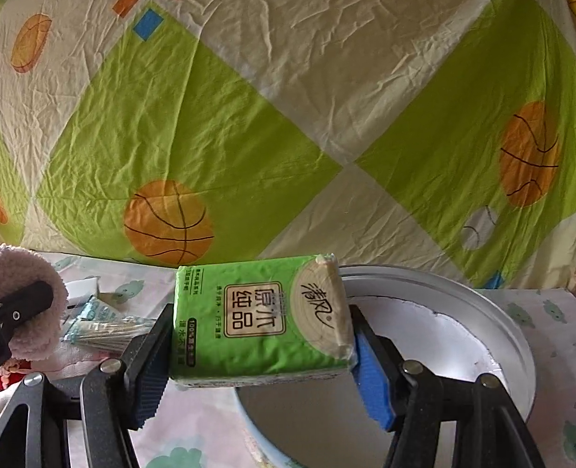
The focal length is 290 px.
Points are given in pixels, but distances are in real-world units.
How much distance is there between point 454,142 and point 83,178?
0.550 m

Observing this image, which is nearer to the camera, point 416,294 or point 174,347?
point 174,347

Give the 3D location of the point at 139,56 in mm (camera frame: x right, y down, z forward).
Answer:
(-190, -238, 288)

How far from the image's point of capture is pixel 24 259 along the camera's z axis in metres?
0.120

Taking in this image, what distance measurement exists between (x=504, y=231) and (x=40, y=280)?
1.764ft

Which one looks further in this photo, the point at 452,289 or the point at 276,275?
the point at 452,289

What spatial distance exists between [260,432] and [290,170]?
0.283 metres

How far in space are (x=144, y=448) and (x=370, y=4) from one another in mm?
500

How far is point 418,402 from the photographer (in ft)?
0.199

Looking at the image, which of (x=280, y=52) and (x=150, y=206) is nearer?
(x=280, y=52)

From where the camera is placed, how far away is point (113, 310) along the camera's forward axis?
0.895 ft

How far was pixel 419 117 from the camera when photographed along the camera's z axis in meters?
0.307

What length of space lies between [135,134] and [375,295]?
1.241 feet

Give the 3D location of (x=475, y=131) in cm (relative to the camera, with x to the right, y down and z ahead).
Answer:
(26.0, -13.7, 31.1)

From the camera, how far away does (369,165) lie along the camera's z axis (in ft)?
1.119

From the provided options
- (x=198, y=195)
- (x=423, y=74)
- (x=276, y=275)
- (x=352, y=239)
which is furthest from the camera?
(x=352, y=239)

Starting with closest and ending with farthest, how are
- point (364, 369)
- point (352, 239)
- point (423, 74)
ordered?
point (364, 369) → point (423, 74) → point (352, 239)

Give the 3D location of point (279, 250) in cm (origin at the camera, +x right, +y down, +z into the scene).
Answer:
(-1.2, 2.4, 41.1)

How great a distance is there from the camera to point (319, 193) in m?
0.361

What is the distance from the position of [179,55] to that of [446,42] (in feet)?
1.098

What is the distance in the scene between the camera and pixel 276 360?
90 millimetres

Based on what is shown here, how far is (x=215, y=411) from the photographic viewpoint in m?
0.206

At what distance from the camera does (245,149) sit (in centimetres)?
33.0
